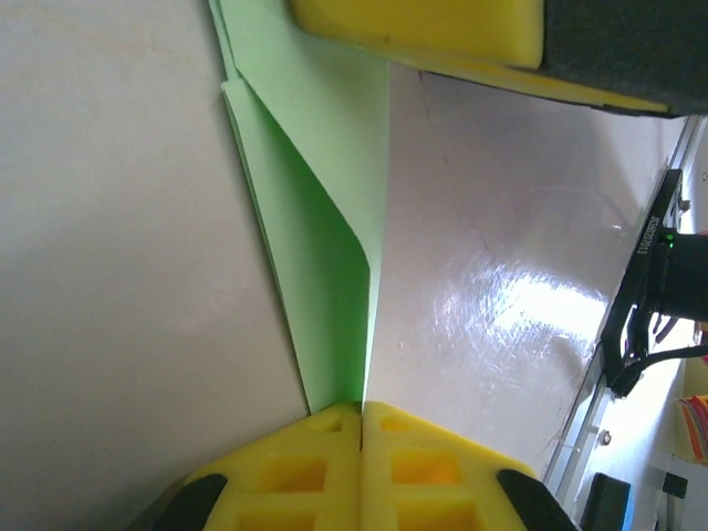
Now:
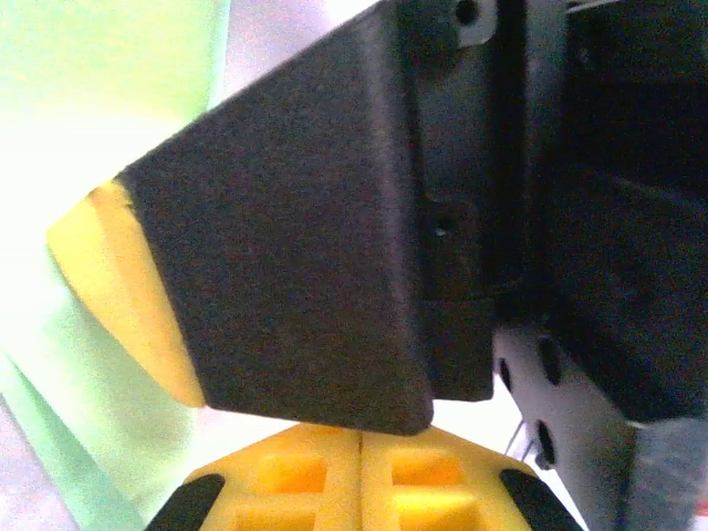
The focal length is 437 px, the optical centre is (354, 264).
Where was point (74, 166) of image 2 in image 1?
out of view
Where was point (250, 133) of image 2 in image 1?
out of view
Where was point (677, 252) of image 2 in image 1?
out of view
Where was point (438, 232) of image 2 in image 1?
out of view
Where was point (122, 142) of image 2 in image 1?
out of view
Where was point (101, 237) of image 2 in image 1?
out of view
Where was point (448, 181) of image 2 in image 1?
out of view
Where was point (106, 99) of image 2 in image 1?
out of view
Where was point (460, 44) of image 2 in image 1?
out of view
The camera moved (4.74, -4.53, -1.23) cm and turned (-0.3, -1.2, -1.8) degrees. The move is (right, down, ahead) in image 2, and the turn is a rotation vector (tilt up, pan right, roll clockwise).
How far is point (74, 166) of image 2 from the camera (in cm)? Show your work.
Match in image 1: out of view, so can't triangulate
Depth: about 8.2 cm
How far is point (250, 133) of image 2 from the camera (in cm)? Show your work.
Match in image 1: out of view, so can't triangulate
Depth: about 4.8 cm
